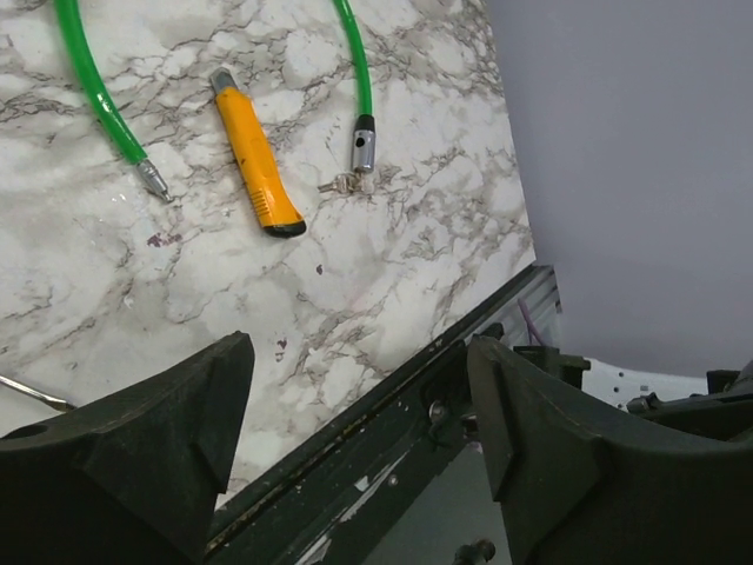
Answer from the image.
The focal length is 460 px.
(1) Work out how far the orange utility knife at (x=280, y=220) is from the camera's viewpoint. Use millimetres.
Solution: 380 millimetres
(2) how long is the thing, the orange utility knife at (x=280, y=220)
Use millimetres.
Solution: 142 millimetres
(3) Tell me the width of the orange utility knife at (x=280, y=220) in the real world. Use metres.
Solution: 0.029 metres
